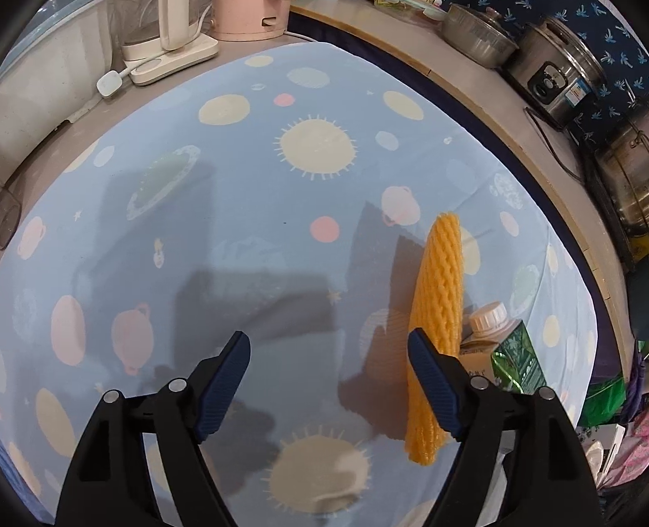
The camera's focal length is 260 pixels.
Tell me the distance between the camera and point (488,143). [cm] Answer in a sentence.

The camera is separated from point (488,143) by 27.3 cm.

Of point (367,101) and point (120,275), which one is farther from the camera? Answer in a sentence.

Of point (120,275) and point (367,101), the more distant from the viewpoint is point (367,101).

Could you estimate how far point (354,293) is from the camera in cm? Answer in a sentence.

The depth at point (354,293) is 15.8 cm.

